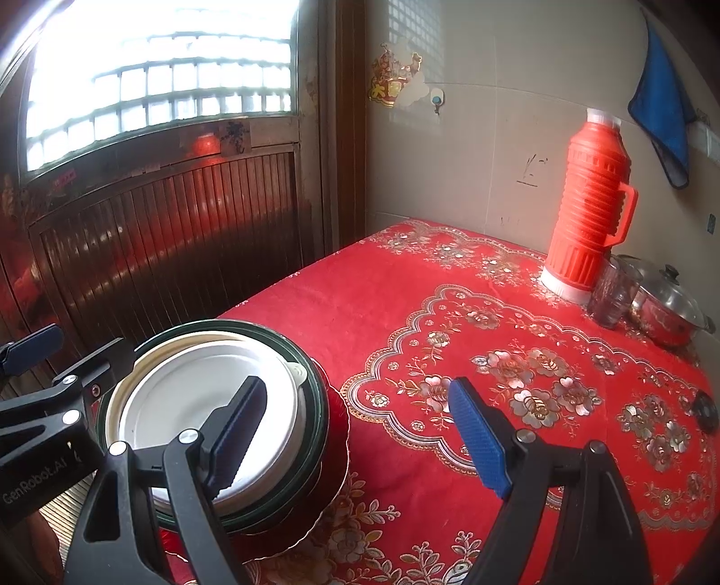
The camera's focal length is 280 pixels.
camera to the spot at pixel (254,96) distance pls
I'd estimate 451 millimetres.
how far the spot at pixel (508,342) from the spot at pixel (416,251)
It comes to 284 millimetres.
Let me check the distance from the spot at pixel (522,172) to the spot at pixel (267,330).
My estimate is 641 millimetres.
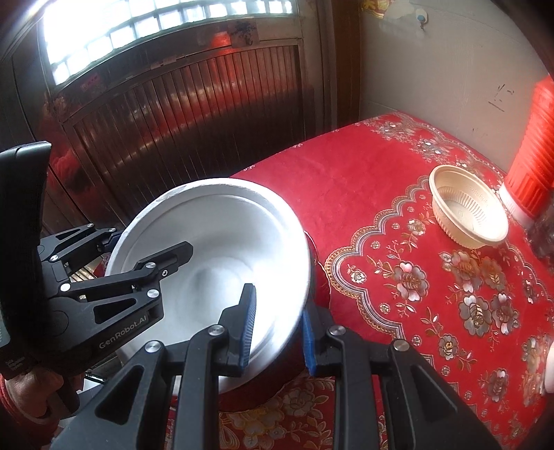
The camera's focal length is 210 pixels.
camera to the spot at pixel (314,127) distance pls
I'd estimate 659 millimetres.
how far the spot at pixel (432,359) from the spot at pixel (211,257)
It comes to 233 millimetres.
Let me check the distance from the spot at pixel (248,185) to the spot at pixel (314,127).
My estimate is 624 millimetres.
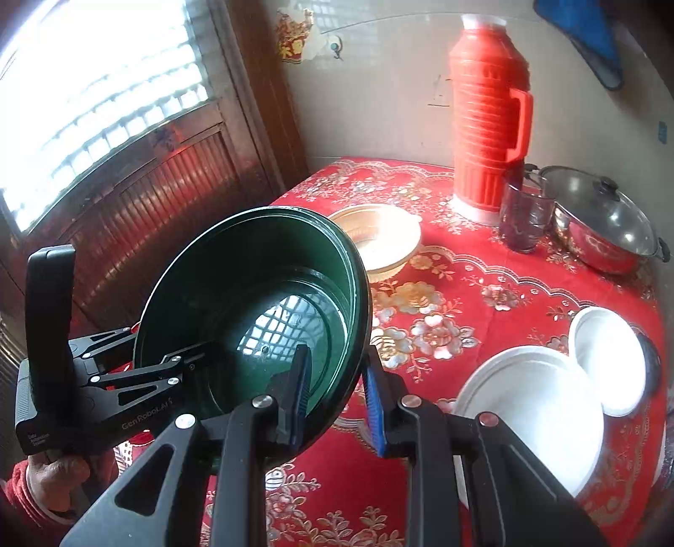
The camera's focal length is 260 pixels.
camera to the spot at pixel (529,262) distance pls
I'd estimate 300 millimetres.
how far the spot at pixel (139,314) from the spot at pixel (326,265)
It comes to 666 millimetres.
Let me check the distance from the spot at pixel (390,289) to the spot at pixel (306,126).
My estimate is 653 millimetres.
